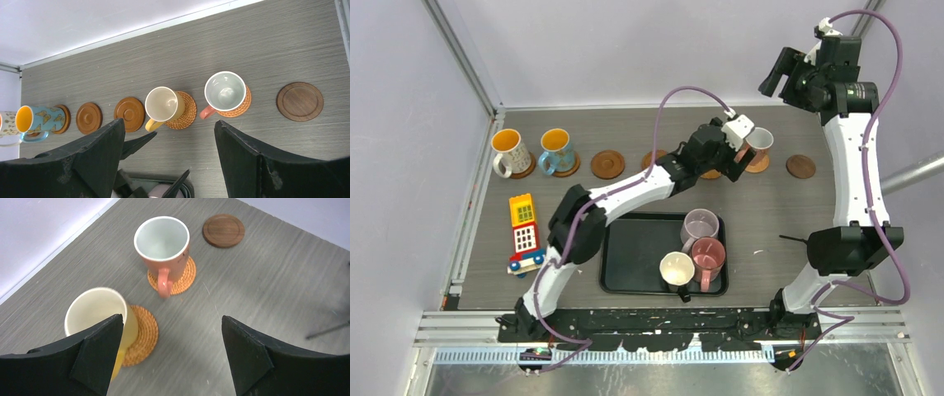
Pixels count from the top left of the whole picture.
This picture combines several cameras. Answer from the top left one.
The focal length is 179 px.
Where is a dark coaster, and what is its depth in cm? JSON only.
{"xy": [300, 101], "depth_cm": 40.3}
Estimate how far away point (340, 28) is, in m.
0.396
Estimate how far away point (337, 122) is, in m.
0.379
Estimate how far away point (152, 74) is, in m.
0.550
